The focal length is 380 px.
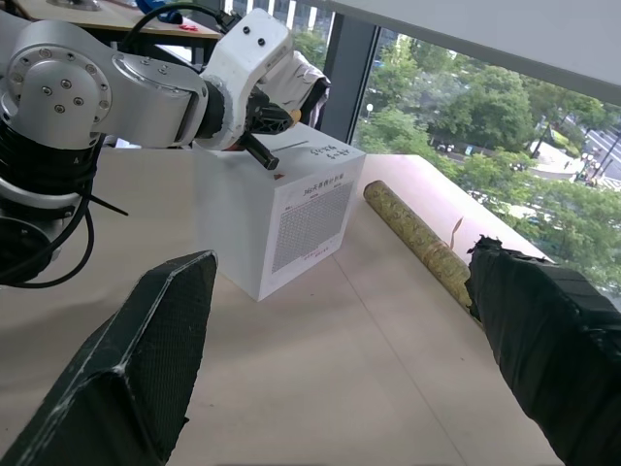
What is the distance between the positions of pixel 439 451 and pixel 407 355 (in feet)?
0.32

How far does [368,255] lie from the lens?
53.3 cm

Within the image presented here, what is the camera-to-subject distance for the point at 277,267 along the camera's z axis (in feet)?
1.33

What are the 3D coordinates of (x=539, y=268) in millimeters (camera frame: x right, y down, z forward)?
(47, 8, 77)

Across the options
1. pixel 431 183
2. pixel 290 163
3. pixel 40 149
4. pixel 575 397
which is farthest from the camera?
pixel 431 183

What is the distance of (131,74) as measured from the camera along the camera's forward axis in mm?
237

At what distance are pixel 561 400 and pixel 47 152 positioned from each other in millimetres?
286

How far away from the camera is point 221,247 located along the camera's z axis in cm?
41.9

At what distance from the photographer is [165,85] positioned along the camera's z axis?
9.71 inches

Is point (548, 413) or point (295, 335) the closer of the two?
point (548, 413)

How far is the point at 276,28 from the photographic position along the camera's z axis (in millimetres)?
296

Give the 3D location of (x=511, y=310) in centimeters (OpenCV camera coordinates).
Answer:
(4.4, 1.7, 8.1)

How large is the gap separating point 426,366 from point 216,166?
293 mm

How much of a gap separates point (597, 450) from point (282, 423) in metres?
0.29

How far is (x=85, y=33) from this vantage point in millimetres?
231

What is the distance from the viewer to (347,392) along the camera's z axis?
0.35 meters

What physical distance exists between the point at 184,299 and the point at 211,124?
24.8 centimetres

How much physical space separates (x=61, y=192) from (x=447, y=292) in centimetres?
43.8

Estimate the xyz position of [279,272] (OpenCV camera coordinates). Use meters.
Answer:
(-0.027, 0.045, 0.417)

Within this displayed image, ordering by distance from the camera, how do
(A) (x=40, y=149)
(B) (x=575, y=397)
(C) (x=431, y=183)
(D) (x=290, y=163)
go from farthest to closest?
1. (C) (x=431, y=183)
2. (D) (x=290, y=163)
3. (A) (x=40, y=149)
4. (B) (x=575, y=397)

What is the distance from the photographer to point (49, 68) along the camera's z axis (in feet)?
0.69

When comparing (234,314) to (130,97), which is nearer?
(130,97)
